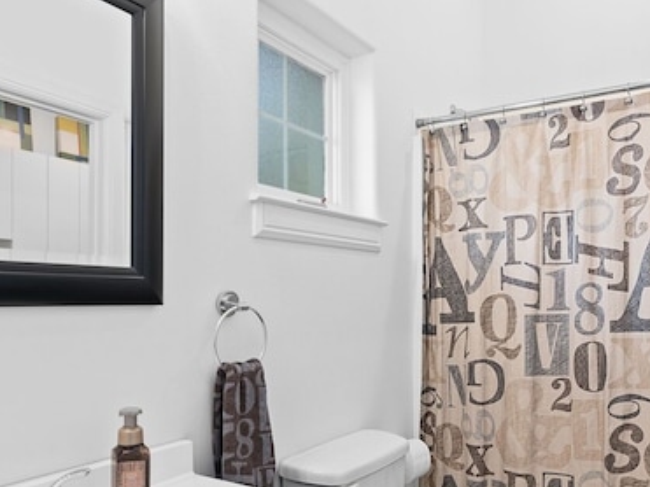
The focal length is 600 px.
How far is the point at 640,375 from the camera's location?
1.69 meters

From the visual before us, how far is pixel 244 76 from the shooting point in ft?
4.89

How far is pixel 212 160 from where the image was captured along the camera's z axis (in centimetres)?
140

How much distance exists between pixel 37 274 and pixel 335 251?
891mm

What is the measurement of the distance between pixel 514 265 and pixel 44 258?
4.55 ft

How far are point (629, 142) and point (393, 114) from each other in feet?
2.47

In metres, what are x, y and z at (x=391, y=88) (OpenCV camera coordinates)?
(0.23, -0.52, 2.09)

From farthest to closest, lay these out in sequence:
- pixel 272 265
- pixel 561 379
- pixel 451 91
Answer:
1. pixel 451 91
2. pixel 561 379
3. pixel 272 265

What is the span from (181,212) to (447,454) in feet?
4.17

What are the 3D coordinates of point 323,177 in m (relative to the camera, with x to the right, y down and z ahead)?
(0.00, -0.21, 1.99)

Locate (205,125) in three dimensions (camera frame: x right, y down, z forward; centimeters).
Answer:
(-26, -26, 139)

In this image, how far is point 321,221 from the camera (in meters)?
1.68

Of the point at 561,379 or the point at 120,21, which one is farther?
the point at 561,379

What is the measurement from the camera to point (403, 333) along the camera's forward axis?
2.08 meters

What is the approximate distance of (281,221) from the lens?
1538 mm

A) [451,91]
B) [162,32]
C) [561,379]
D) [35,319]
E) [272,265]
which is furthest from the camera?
[451,91]

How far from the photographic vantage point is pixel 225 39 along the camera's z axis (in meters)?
1.45

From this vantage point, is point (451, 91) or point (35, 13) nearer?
point (35, 13)

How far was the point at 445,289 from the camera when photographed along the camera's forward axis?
206cm

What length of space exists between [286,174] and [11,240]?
91cm

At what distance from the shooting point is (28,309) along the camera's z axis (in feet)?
3.42

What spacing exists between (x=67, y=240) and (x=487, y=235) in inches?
52.5

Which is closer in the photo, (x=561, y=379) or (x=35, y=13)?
(x=35, y=13)
